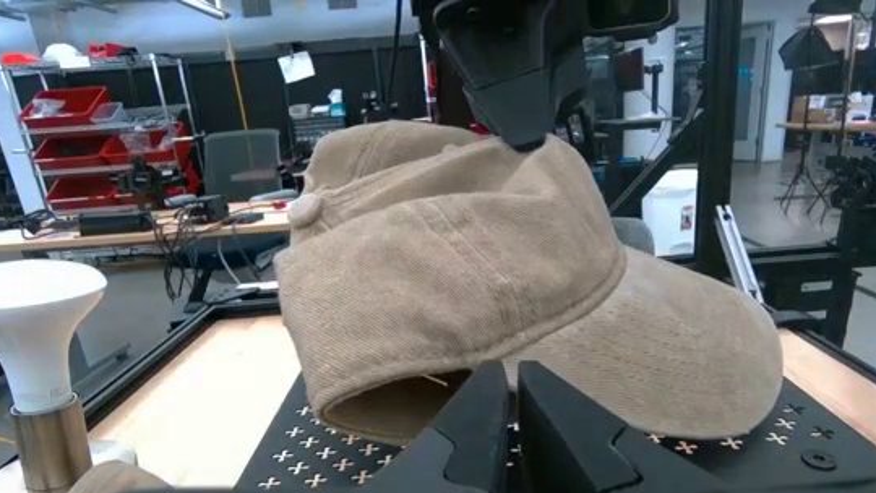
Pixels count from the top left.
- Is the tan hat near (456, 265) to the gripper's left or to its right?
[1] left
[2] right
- 1
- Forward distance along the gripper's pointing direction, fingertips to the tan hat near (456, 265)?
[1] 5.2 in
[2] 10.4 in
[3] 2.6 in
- 3
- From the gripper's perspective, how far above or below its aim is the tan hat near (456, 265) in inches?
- Up 0.3 in.
